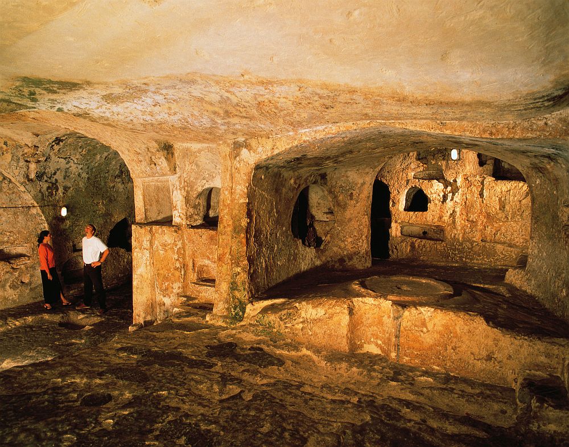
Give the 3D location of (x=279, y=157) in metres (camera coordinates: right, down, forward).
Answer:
(-0.06, -0.70, 4.34)

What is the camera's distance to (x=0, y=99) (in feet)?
10.8

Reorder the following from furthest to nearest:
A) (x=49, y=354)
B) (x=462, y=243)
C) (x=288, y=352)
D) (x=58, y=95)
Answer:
(x=462, y=243) > (x=49, y=354) > (x=288, y=352) > (x=58, y=95)

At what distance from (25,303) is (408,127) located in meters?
6.80

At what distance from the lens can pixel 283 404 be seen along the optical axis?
9.82 feet

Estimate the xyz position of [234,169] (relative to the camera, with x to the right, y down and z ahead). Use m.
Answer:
(-0.55, -0.60, 4.45)

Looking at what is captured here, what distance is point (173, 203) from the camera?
5672 millimetres

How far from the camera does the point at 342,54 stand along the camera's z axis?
219cm

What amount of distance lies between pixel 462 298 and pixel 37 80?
13.0 feet

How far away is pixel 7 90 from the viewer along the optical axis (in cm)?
305

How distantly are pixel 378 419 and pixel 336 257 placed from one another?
3686 millimetres

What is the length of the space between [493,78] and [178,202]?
167 inches

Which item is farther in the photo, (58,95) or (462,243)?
(462,243)

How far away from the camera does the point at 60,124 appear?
469 centimetres

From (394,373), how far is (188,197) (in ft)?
11.6

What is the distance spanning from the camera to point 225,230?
4.49 m

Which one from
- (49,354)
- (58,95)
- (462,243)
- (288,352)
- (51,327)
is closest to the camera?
(58,95)

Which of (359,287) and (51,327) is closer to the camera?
(359,287)

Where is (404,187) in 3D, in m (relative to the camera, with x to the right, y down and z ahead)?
(2.32, -0.69, 7.87)

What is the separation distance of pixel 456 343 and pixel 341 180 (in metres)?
3.38

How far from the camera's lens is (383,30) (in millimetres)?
1879

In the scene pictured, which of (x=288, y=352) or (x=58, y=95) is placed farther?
(x=288, y=352)

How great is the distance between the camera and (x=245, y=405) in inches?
117
